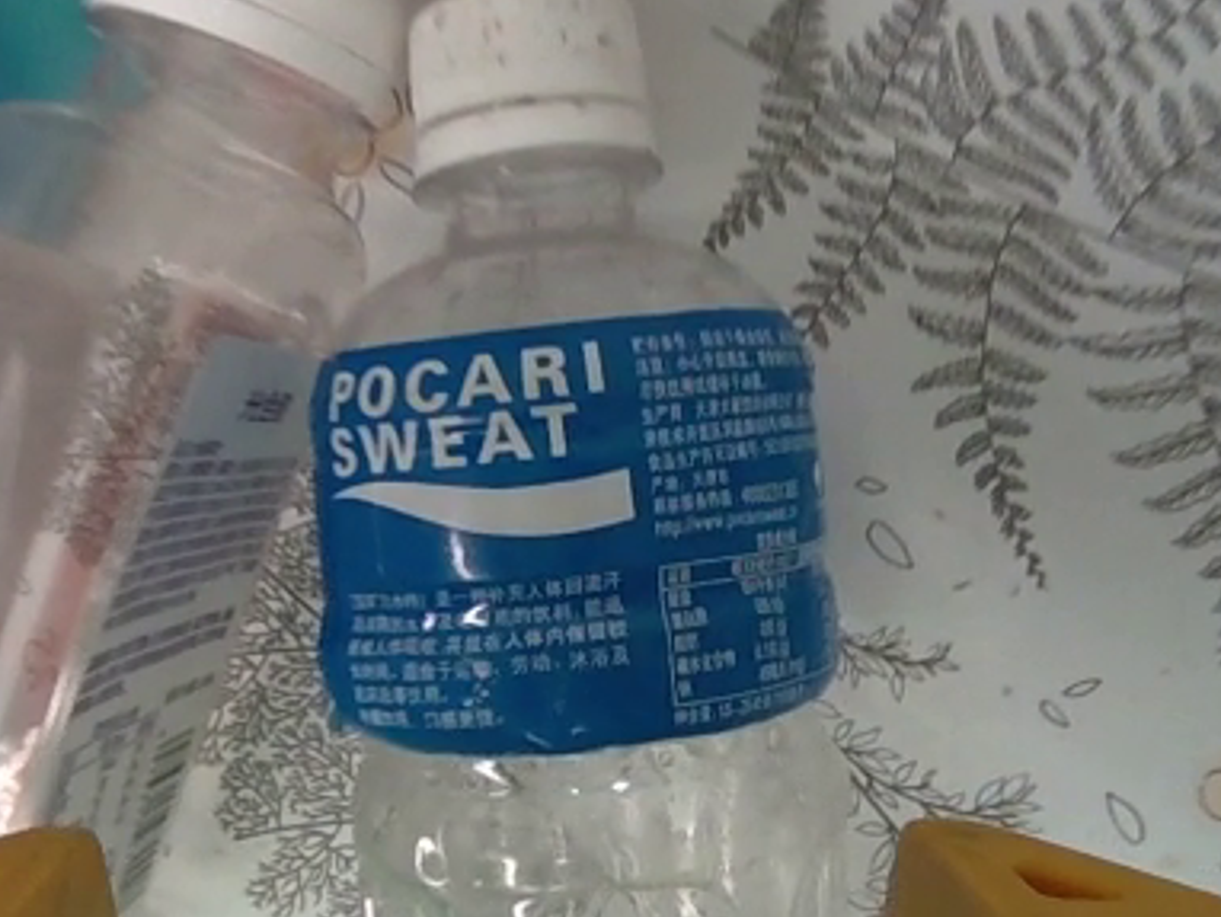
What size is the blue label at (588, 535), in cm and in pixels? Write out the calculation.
True size ≈ 5.7 cm
Edges: (325, 561), (821, 514)
Apparent size = sqrt((821 - 325)^2 + (561 - 514)^2) = 498 px
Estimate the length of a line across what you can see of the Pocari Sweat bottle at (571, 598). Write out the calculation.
True size ≈ 5.8 cm
Edges: (326, 619), (826, 577)
Apparent size = sqrt((826 - 326)^2 + (619 - 577)^2) = 502 px
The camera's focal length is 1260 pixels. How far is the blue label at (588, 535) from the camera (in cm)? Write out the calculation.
Distance from the camera = focal length * true size / apparent size = 1260 * 5.7 / 498 = 14.4 cm
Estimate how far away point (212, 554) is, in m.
0.176
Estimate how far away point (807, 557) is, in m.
0.143
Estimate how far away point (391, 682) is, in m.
0.140
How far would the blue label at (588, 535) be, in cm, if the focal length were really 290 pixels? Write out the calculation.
Distance from the camera = focal length * true size / apparent size = 290 * 5.7 / 498 = 3.3 cm
